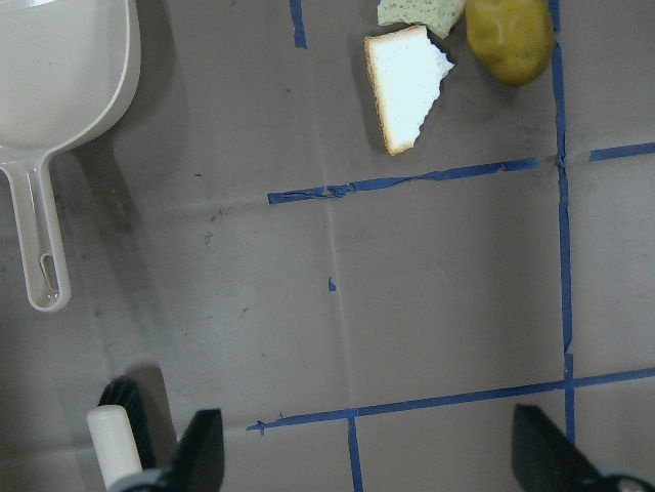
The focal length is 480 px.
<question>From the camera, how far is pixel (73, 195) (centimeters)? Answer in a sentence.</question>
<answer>From the viewpoint of this photo, pixel (73, 195) is 45.7 centimeters away.</answer>
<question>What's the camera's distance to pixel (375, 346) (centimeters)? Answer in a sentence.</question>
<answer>Pixel (375, 346) is at a depth of 49.7 centimeters.</answer>
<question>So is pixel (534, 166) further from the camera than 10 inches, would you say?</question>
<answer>Yes</answer>
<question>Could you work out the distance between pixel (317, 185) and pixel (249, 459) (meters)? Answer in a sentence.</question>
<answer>Measured point to point, pixel (317, 185) and pixel (249, 459) are 0.308 meters apart.</answer>
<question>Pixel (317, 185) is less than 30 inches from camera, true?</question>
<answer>Yes</answer>
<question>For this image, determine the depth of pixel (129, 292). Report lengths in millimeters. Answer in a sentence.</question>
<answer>Pixel (129, 292) appears at a camera distance of 477 millimeters.</answer>
